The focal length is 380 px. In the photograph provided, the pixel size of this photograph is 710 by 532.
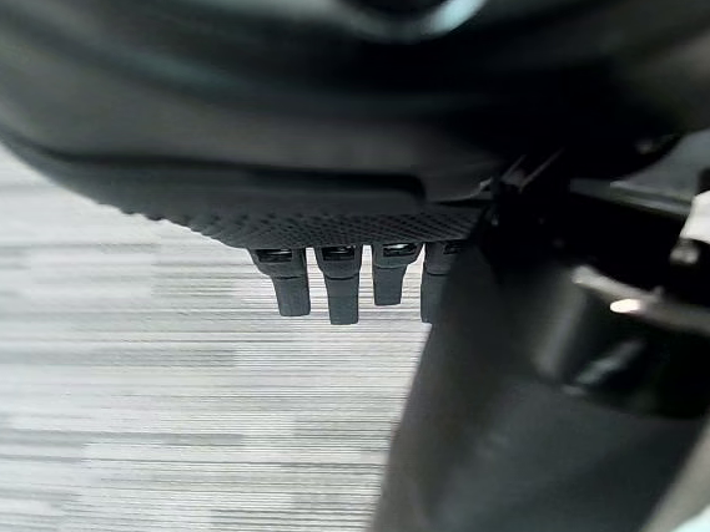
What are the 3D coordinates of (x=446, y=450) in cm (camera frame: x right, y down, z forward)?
(1.5, 3.1, 6.2)

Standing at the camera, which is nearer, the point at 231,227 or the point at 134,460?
the point at 231,227

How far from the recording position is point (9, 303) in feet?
2.603

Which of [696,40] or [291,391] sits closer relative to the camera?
[696,40]

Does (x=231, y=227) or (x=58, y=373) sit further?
(x=58, y=373)

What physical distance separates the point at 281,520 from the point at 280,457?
0.099 meters

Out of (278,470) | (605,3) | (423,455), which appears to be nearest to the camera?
(605,3)

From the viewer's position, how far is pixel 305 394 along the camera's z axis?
69.0 centimetres

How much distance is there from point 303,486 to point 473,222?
0.714m

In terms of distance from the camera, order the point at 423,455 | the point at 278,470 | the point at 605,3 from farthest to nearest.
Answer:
the point at 278,470 > the point at 423,455 > the point at 605,3

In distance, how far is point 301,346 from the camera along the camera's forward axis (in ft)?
2.348

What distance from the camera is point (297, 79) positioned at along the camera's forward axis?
0.132ft

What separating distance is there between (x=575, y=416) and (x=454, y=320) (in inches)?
0.82

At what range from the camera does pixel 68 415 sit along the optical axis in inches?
28.23

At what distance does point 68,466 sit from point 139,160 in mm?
898

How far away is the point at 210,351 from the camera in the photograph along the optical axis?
72.5 cm

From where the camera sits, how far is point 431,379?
67mm

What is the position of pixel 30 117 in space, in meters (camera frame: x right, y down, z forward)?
(-0.037, -0.017, 0.045)

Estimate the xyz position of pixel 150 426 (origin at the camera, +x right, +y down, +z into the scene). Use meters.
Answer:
(-0.372, 0.294, 0.697)

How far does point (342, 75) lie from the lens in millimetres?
40

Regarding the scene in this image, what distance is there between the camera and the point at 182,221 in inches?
2.49

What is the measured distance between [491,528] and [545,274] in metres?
0.045
